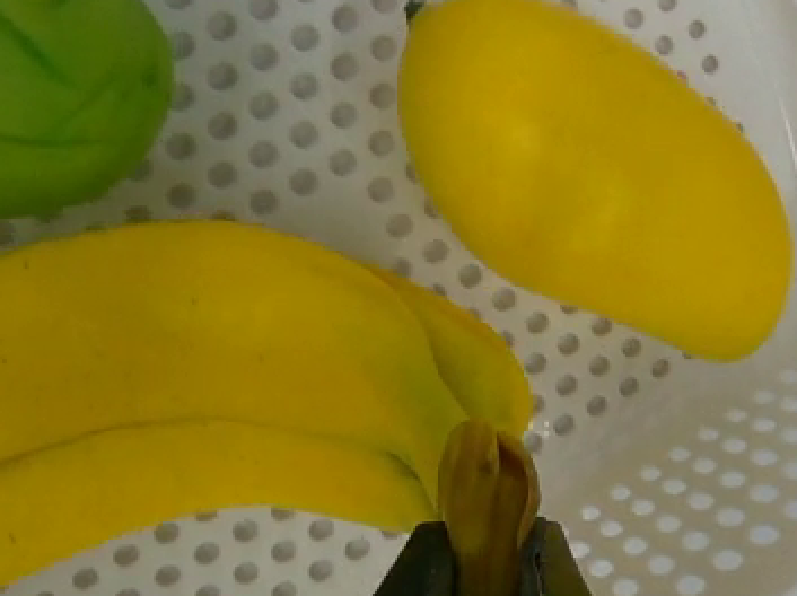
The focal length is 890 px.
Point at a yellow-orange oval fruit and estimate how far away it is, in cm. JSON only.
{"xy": [576, 165], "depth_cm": 19.6}
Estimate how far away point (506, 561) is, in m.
0.128
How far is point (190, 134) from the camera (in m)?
0.223
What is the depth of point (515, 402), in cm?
19.6
